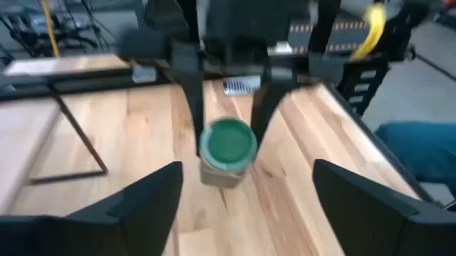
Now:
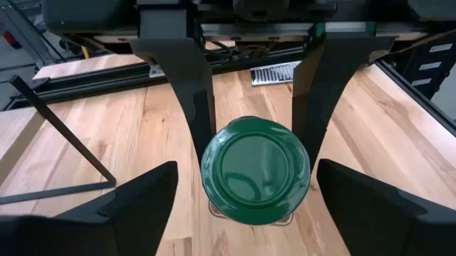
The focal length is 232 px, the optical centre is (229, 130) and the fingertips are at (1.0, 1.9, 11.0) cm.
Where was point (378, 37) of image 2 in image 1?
[298, 81]
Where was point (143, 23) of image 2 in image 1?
[174, 60]
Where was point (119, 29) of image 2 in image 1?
[156, 58]
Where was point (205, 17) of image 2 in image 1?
[208, 58]
